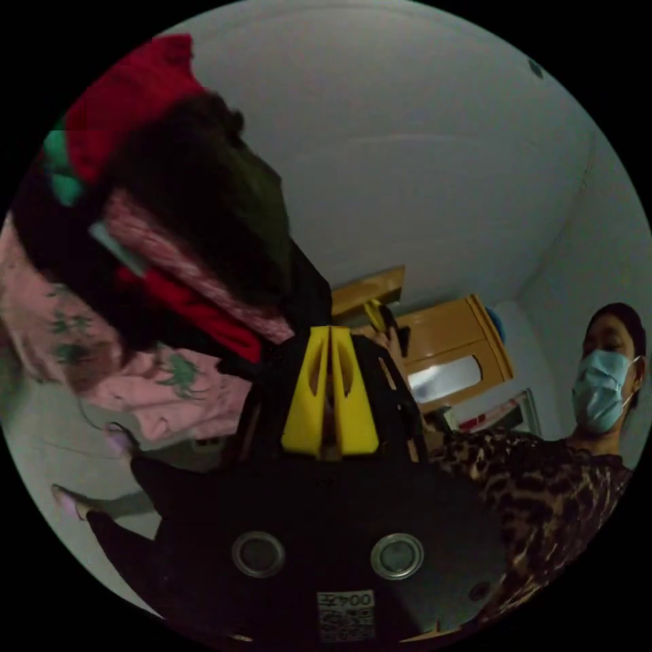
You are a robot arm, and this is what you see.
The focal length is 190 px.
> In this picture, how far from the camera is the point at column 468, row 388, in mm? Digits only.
935
